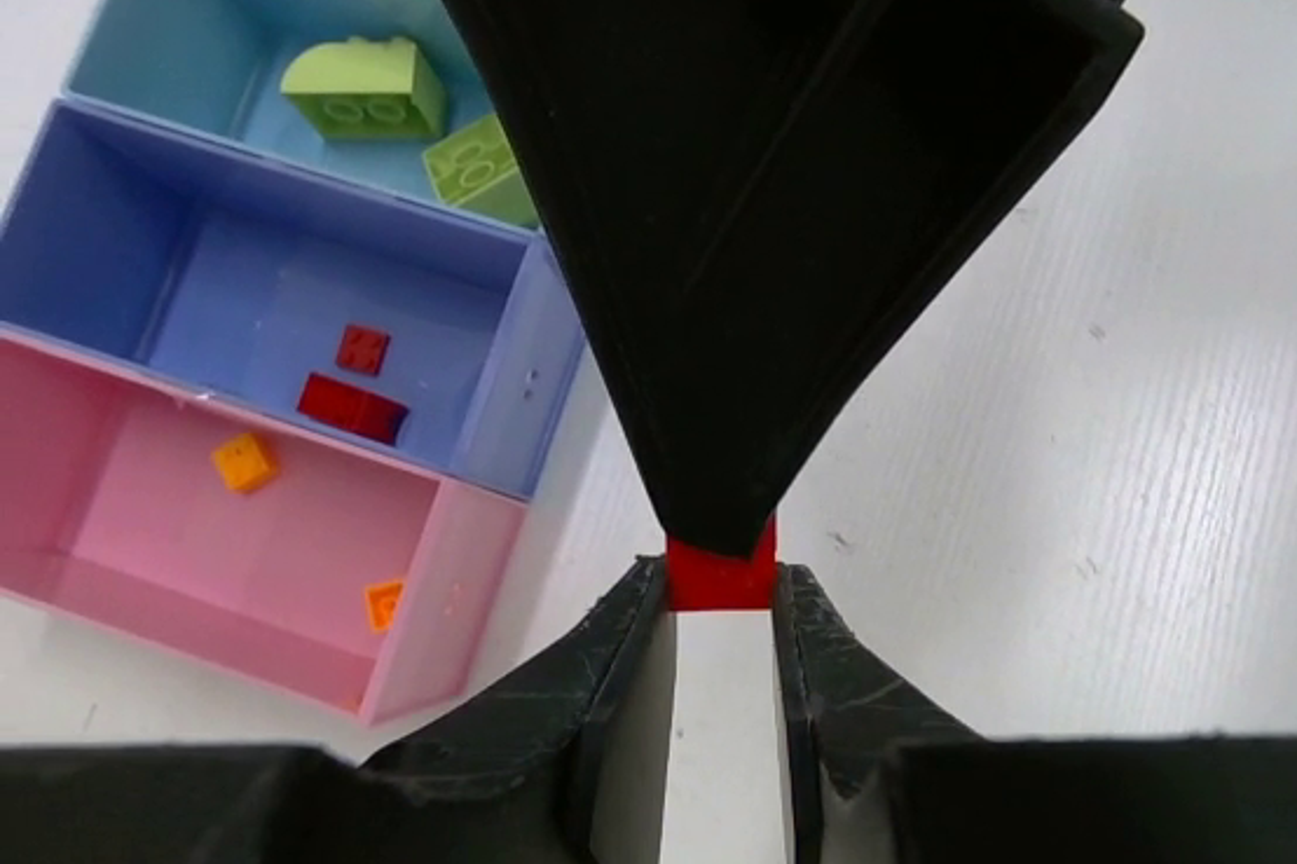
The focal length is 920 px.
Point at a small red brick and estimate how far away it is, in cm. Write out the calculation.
Pixel: (722, 577)
Edge pixels: (668, 566), (776, 562)
Size in the image = sqrt((776 - 668)^2 + (566 - 562)^2) = 108 px
Actual size ≈ 1.6 cm
Depth = focal length * actual size / size in the image = 920 * 1.6 / 108 = 13.6 cm
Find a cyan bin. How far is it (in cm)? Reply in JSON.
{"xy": [200, 29], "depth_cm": 32.3}
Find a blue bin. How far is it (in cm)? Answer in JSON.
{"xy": [237, 286], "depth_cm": 34.5}
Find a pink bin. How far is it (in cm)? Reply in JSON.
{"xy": [141, 528], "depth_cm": 33.5}
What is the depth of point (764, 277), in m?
0.103
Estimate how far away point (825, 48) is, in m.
0.087
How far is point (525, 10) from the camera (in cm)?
8.9
